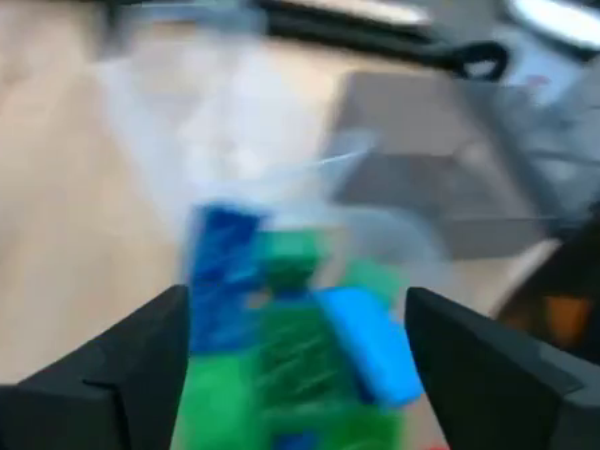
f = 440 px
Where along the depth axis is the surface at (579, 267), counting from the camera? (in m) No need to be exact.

0.22 metres

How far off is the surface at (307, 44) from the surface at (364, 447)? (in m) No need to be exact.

0.46 metres

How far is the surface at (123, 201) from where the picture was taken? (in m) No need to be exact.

0.29 metres

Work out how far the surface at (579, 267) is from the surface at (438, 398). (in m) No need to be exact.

0.17 metres

